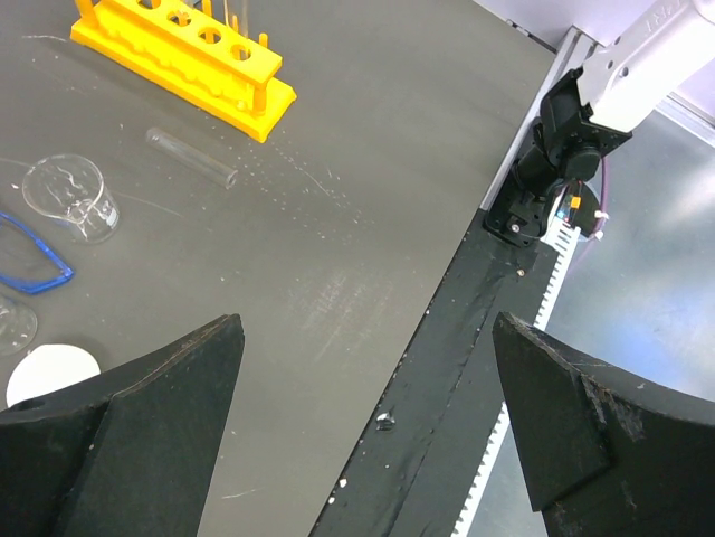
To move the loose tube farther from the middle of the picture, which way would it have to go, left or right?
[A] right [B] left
[B] left
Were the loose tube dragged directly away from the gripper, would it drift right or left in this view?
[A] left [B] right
[A] left
